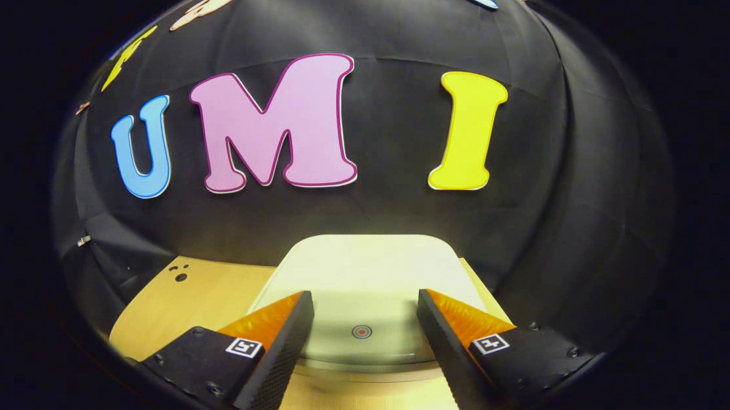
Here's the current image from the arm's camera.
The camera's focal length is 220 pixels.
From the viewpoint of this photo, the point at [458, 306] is 113 mm away.
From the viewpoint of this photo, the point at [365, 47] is 280 mm away.
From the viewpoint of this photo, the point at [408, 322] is 138 mm away.
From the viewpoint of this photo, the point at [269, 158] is 377 mm away.
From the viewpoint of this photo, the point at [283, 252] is 537 mm away.
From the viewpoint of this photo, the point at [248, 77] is 286 mm away.
